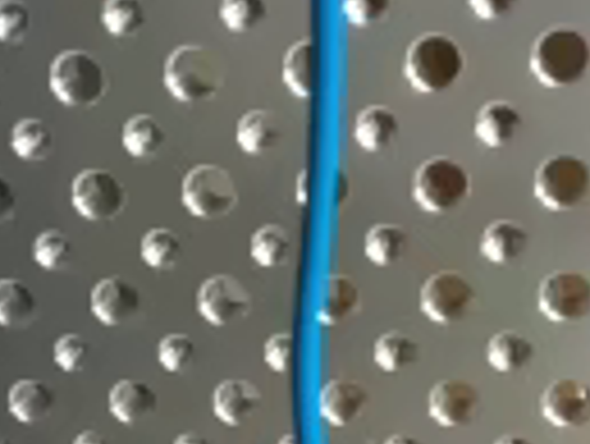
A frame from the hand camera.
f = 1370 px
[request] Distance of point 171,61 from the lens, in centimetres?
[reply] The camera sees point 171,61 at a depth of 23.2cm.
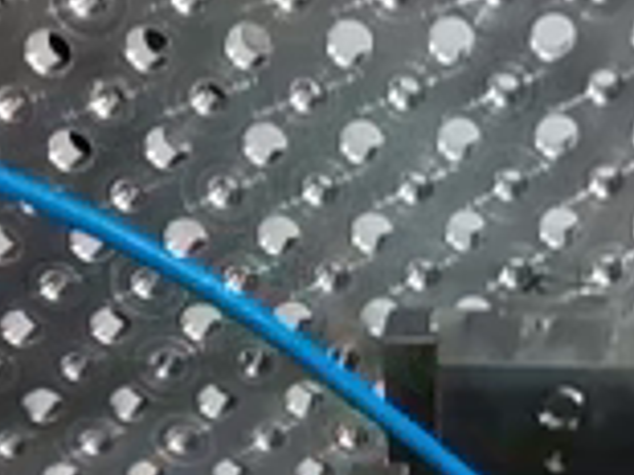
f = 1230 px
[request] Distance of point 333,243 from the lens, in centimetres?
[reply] The camera sees point 333,243 at a depth of 26.8cm.
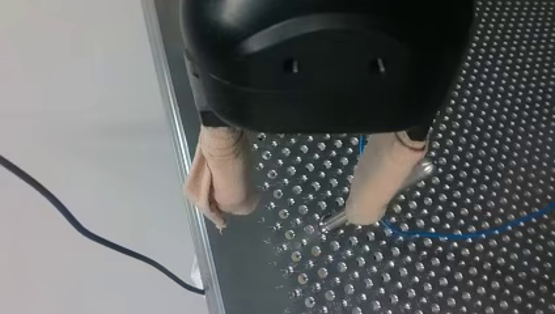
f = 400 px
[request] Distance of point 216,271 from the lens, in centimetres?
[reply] The camera sees point 216,271 at a depth of 33.2cm.
